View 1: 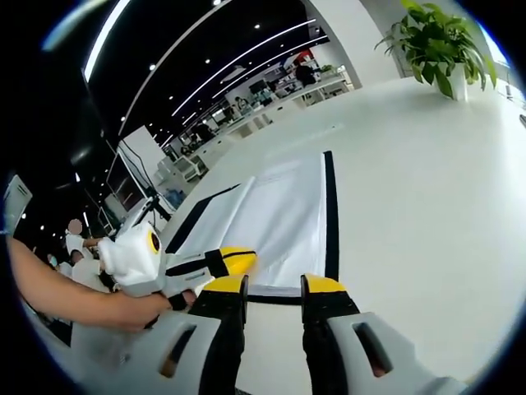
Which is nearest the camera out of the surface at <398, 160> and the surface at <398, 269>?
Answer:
The surface at <398, 269>.
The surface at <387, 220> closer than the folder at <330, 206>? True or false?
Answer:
True.
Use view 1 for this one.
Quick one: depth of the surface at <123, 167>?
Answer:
Approximately 19.4 in.
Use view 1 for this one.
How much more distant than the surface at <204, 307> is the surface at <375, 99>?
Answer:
Approximately 16.8 in.
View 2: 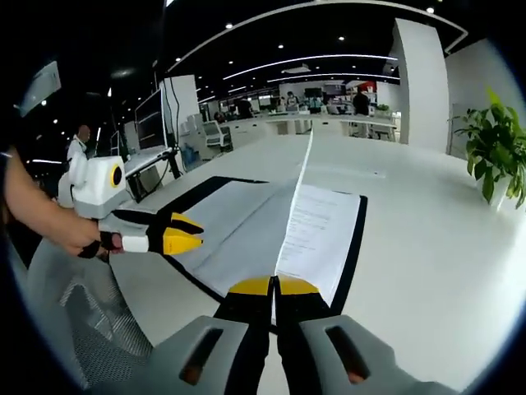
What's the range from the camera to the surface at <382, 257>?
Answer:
Approximately 8.1 in.
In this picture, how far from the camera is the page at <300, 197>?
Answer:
Approximately 14.0 in.
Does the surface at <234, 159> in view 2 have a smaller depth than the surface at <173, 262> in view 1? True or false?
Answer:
False.
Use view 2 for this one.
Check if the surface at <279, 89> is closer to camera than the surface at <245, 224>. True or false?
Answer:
False.
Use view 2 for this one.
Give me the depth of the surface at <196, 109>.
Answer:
Approximately 153.4 in.
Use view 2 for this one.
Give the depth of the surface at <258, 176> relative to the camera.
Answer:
Approximately 20.6 in.
